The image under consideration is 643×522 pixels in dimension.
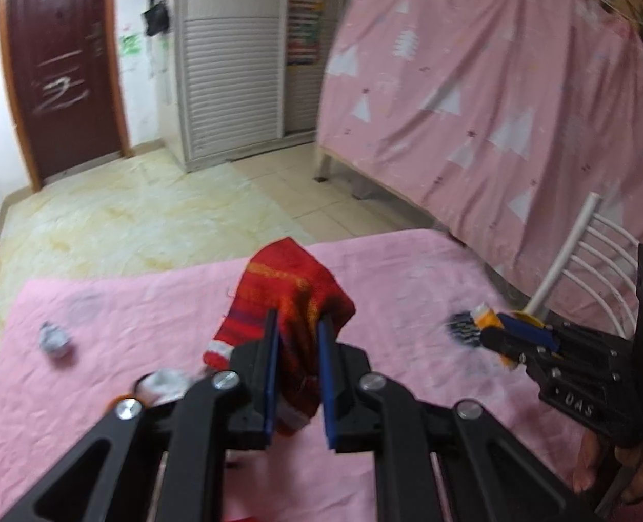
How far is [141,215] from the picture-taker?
1.58 metres

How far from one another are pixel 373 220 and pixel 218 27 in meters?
1.51

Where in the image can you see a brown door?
[58,42]

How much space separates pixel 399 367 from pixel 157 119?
258.9 cm

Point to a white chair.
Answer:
[581, 245]

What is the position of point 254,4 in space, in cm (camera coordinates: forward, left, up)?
(146.9, 38.8, 160.8)

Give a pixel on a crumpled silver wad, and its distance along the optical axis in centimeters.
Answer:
(55, 340), 20.9 centimeters

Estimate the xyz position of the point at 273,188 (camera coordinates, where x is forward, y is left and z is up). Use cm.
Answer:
(189.9, 29.6, 44.5)

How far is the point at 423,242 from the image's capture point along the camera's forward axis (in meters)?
0.40

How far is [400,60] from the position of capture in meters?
1.27

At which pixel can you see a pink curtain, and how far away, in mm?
[524,78], 928 mm

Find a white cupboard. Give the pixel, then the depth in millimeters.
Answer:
(232, 37), 1543 millimeters

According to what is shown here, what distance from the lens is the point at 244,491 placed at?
0.584 ft

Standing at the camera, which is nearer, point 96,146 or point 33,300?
point 33,300

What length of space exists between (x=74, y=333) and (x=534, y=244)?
1417 millimetres

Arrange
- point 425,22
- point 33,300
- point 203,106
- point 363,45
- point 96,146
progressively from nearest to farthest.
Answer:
point 33,300
point 425,22
point 363,45
point 203,106
point 96,146

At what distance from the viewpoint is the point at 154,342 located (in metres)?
0.26

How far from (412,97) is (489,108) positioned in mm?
386

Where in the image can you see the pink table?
(396,283)

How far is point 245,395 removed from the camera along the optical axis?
3.03 inches

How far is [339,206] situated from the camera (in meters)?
1.83

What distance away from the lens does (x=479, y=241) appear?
1.26m

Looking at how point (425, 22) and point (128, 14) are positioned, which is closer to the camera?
point (425, 22)
